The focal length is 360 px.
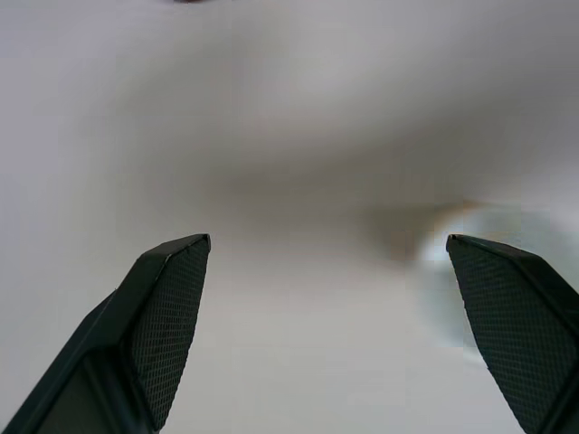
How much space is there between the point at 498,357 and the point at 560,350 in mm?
20

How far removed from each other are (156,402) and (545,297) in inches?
2.97

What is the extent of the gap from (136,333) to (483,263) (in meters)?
0.078

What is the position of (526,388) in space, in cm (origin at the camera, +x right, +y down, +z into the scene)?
(4.8, 3.4, 7.1)

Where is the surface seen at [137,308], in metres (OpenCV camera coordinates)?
(-0.026, 0.016, 0.062)

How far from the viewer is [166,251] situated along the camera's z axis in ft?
0.254

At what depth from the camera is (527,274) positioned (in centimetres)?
7.1

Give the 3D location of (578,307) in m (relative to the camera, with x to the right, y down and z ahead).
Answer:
(0.052, 0.016, 0.063)

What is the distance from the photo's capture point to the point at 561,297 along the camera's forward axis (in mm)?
65

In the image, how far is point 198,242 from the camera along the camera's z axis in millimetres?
94

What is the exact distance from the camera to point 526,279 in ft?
0.231

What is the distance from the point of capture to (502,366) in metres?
0.078

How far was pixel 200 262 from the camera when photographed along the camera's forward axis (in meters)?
0.096

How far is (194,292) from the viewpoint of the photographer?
91mm

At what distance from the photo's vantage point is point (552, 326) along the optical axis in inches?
2.48

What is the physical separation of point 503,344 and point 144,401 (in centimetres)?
7.5

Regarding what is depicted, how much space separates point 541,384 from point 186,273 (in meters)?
0.076
